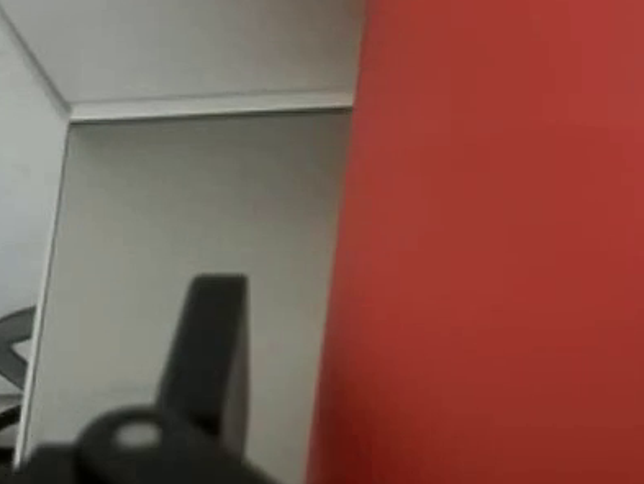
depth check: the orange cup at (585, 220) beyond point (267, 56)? no
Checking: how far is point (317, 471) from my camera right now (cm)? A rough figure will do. 15 cm
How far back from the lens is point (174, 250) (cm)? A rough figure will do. 24 cm
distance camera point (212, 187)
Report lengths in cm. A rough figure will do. 25 cm
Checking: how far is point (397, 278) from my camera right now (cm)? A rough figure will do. 15 cm
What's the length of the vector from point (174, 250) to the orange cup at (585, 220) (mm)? 120 mm
